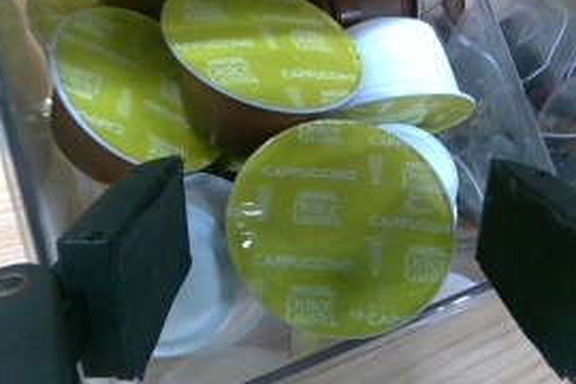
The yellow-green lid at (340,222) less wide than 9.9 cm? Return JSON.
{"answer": true}

